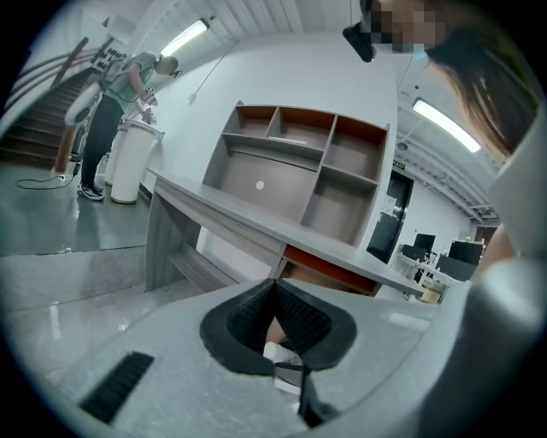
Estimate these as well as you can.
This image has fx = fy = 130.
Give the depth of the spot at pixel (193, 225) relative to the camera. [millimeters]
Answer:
About 726 millimeters.
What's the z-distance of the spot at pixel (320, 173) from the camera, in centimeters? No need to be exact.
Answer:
About 56 centimeters.
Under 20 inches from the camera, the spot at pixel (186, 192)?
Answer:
Yes.
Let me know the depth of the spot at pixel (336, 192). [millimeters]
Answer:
About 597 millimeters.
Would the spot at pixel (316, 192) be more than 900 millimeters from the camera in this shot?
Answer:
No.
